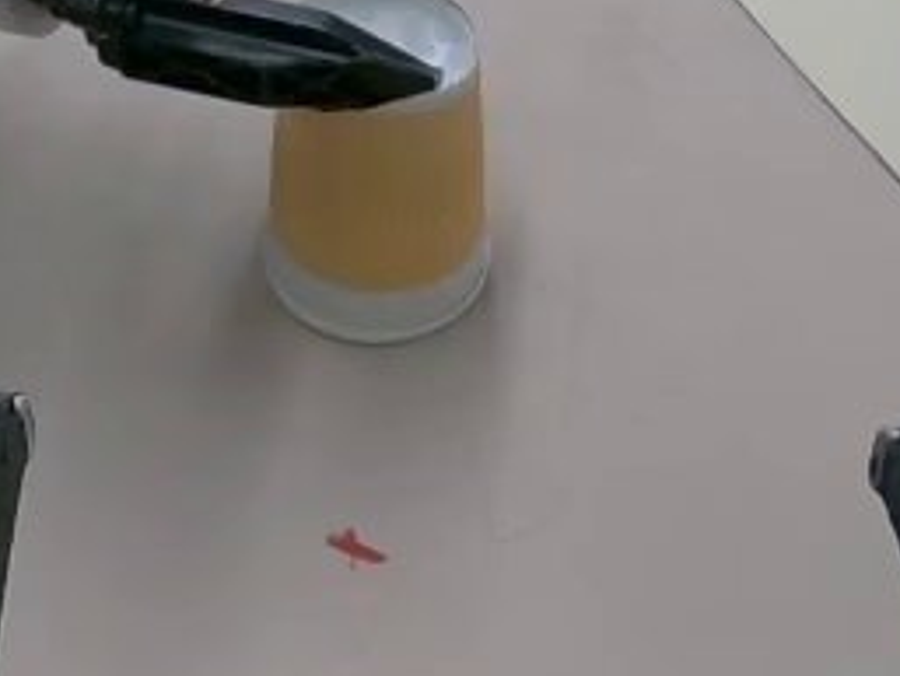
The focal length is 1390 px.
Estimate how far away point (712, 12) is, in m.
0.504
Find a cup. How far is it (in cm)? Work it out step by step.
Position in the image: (372, 253)
Endpoints: (274, 159), (481, 159)
Apparent span = 481 - 274 = 207 px
Actual span ~ 5.7 cm
Distance from the camera = focal length * actual span / apparent span = 1390 * 5.7 / 207 = 38.3 cm
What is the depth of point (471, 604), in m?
0.349
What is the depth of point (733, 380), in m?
0.396
